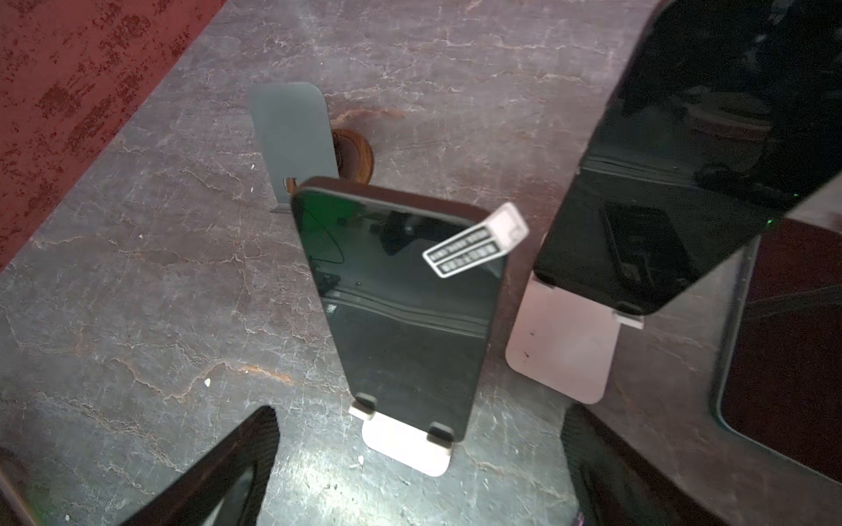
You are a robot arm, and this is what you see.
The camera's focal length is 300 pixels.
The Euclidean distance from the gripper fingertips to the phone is 0.035 m.
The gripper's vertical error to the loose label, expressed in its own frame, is 0.055 m up.
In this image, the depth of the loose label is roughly 0.078 m.
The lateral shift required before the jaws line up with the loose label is 0.016 m right.
